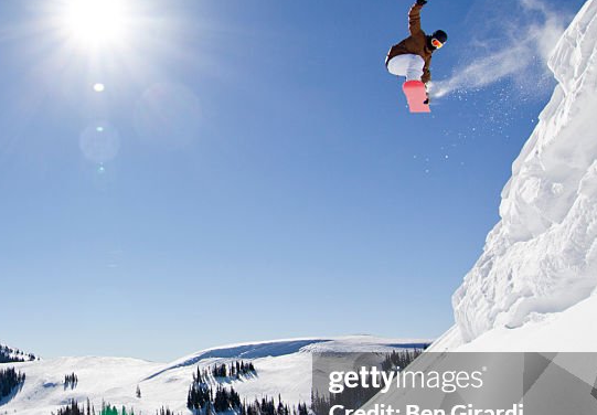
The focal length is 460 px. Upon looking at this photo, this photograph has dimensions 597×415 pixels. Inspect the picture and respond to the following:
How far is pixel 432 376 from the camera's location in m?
12.4

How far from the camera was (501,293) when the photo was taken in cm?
1534

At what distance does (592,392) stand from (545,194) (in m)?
9.66

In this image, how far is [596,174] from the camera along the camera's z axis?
1205 cm

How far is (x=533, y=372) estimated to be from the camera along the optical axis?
7768mm

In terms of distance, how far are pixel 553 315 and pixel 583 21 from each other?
328 inches

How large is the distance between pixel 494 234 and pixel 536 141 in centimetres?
450

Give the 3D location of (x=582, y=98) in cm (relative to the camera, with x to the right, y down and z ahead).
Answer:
(623, -235, 1279)

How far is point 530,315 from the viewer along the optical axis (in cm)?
1218

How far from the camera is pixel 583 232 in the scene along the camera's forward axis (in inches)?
470

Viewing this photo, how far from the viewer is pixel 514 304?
43.7 feet

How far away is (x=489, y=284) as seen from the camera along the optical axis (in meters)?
17.1

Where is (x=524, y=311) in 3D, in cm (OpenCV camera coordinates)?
(523, 265, 1244)

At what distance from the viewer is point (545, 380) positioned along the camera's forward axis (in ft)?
23.6

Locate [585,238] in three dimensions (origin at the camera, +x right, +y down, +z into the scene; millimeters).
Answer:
(6032, 834, 11792)
